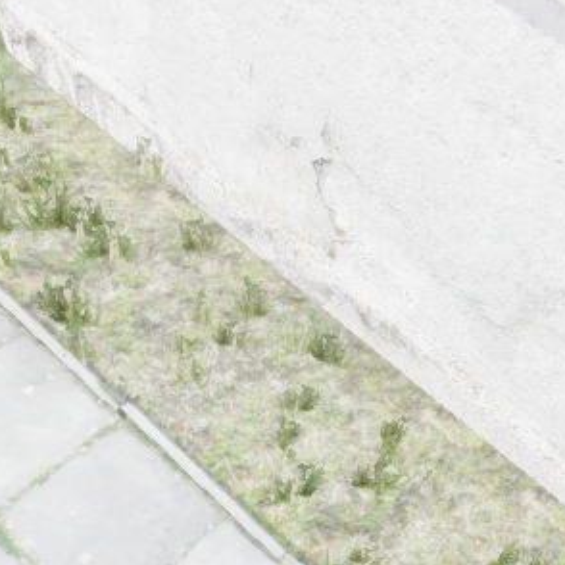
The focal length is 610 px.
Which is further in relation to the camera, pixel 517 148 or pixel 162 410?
pixel 162 410

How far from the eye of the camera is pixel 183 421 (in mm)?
4419

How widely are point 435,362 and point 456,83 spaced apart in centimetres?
200

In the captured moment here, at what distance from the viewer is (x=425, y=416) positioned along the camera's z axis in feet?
15.2

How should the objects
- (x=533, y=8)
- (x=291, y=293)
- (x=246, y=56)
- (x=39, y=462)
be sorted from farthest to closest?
(x=291, y=293) → (x=246, y=56) → (x=39, y=462) → (x=533, y=8)

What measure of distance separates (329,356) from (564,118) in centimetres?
246

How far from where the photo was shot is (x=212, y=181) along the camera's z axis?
5.48m

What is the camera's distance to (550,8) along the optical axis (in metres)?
2.88

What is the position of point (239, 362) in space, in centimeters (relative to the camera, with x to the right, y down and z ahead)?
(-31, 64, 480)

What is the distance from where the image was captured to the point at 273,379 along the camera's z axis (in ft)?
15.5

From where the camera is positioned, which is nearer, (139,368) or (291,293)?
(139,368)

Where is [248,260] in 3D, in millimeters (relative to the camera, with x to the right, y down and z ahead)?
(-245, -140, 5498)

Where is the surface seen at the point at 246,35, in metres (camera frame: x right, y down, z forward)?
(-0.17, -1.48, 4.35)

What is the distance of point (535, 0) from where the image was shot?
2.92 m

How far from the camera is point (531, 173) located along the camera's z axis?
3.25m

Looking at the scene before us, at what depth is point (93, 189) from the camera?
5821 millimetres

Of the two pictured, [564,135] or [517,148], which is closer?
[564,135]

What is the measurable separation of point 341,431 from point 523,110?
98.0 inches

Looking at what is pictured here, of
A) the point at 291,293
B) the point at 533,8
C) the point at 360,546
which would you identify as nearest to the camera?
the point at 533,8

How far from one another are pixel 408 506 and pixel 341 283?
5.90 ft

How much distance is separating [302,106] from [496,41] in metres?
1.47

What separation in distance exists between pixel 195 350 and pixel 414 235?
74.1 inches

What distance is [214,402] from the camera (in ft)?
14.9
